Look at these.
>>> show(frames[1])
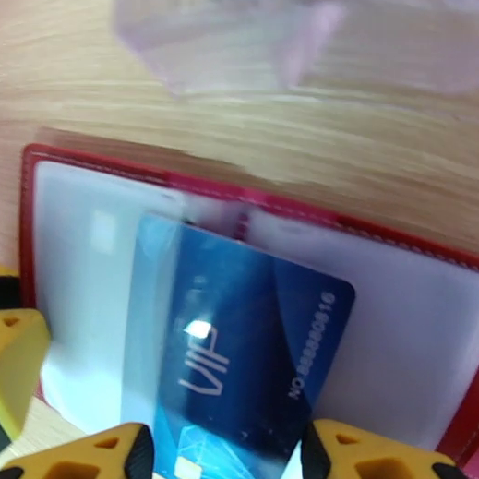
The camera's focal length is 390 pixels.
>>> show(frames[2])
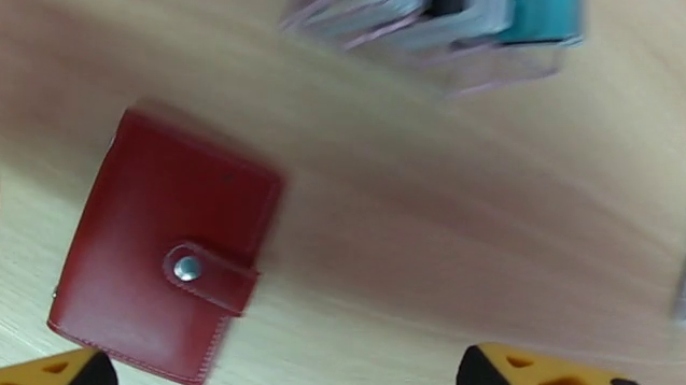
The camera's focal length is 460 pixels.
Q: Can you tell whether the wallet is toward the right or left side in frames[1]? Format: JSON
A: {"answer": "right"}
